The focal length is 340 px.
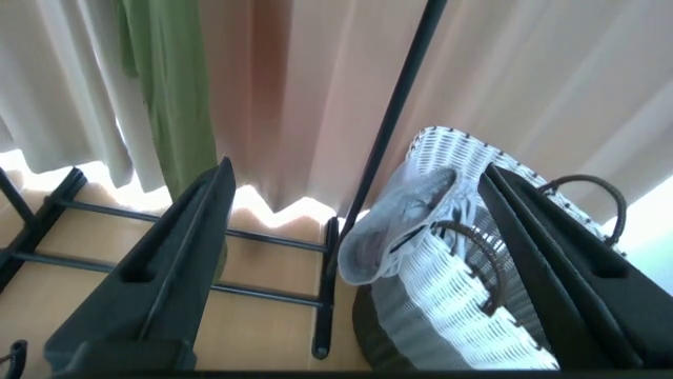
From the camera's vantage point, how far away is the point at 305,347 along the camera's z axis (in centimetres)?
73.9

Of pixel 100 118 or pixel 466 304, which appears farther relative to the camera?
pixel 100 118

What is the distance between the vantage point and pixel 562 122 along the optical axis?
72.9cm

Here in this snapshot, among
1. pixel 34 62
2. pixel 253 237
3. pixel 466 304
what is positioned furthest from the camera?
pixel 253 237

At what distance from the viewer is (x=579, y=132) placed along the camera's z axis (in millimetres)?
736

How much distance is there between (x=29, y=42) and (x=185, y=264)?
2.510 feet

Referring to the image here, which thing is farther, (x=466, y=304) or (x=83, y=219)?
(x=83, y=219)

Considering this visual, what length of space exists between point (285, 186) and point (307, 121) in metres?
0.235

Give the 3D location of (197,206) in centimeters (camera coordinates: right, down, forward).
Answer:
(-4.1, 0.5, 10.2)

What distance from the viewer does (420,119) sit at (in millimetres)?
746

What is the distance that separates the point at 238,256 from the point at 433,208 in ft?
1.805

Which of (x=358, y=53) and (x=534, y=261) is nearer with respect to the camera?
(x=534, y=261)

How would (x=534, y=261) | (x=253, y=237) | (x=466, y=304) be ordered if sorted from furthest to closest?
1. (x=253, y=237)
2. (x=466, y=304)
3. (x=534, y=261)

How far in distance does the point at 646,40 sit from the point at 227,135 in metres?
0.827

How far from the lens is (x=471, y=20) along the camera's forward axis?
23.43 inches

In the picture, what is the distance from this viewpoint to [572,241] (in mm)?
90

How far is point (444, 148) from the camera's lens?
0.700m

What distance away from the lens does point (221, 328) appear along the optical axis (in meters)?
0.716

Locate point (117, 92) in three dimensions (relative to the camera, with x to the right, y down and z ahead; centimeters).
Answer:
(-45.5, -20.5, 70.7)

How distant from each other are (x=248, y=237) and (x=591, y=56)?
0.816 metres

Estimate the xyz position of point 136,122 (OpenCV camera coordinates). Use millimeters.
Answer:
(-451, -153, 770)

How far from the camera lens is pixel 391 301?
598 mm

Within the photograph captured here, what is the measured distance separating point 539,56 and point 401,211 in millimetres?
445
